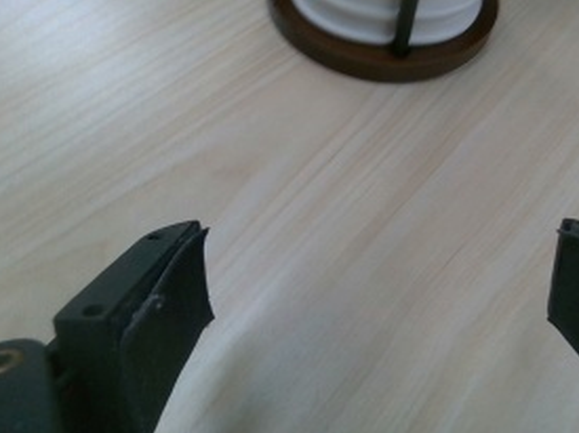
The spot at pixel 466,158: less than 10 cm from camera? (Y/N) N
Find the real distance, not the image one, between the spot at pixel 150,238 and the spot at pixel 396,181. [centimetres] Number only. 10.4
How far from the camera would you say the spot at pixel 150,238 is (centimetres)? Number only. 9.2
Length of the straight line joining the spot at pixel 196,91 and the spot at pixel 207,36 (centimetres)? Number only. 3.2
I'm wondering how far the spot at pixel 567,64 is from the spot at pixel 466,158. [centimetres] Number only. 8.2
